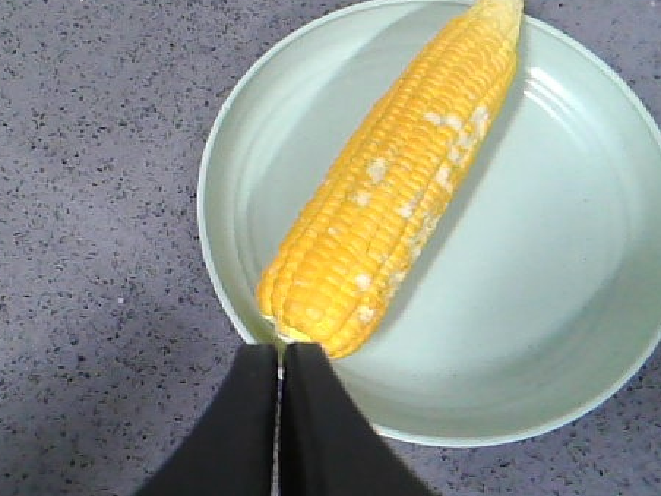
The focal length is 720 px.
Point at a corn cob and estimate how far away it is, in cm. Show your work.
Pixel: (361, 231)
Edge pixels: (355, 133), (452, 194)
Span in pixels = √((452 - 355)² + (194 - 133)²) = 115 px
Real span ≈ 4.1 cm
Distance from the camera = focal length × real span / span in pixels = 720 × 4.1 / 115 = 25.7 cm
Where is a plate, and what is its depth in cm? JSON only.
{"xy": [537, 297], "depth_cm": 29.5}
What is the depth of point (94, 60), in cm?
33.2
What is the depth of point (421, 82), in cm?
27.1
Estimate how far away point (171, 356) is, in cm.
28.1
